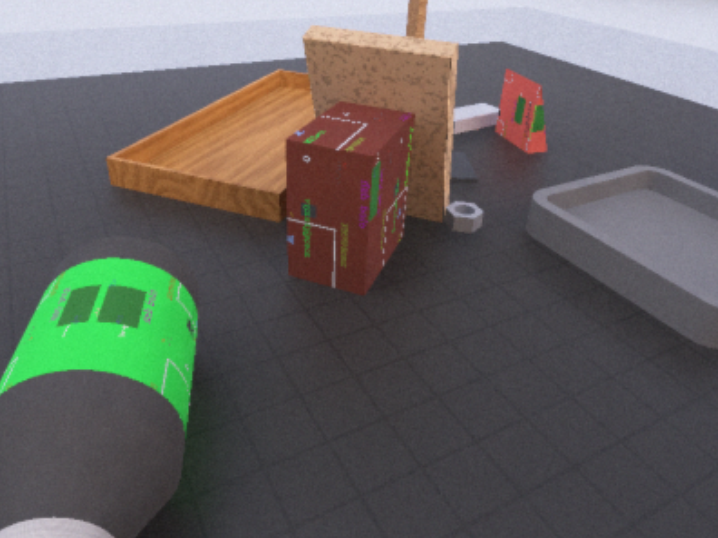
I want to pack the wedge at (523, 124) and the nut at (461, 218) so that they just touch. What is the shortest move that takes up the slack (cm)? 12.7cm
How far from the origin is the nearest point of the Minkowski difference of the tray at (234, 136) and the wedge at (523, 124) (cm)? 9.7cm
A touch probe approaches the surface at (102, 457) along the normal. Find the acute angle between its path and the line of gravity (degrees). 45 degrees
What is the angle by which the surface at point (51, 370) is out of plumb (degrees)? 81 degrees
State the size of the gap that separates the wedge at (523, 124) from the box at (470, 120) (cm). 1.0cm
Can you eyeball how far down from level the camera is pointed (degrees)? 34 degrees
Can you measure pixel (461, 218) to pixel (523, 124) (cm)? 15.6cm
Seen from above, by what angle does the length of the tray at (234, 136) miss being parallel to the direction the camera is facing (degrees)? 17 degrees
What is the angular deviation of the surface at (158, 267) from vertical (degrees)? 54 degrees
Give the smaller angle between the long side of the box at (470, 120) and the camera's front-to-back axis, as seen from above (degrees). 53 degrees
